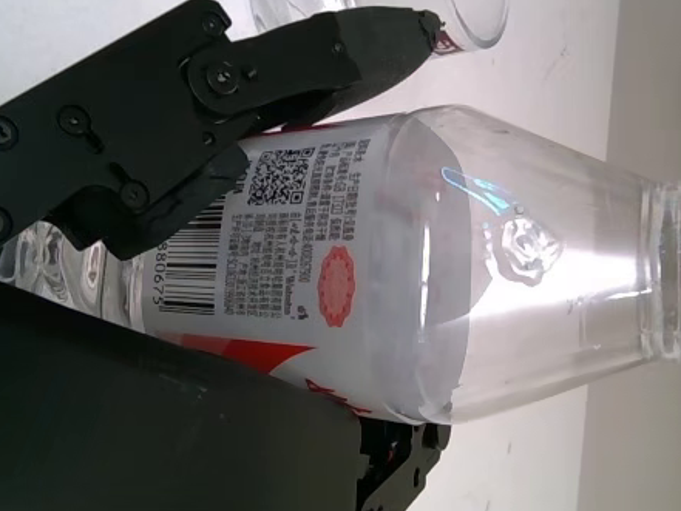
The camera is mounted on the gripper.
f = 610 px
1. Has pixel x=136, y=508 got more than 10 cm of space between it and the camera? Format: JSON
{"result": false}
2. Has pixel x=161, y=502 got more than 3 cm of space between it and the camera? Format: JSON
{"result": true}
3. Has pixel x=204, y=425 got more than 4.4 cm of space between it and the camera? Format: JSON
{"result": true}
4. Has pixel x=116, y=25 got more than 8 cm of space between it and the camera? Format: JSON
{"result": true}
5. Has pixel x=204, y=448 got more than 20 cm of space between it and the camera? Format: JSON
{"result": false}
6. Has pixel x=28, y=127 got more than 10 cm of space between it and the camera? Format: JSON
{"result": false}
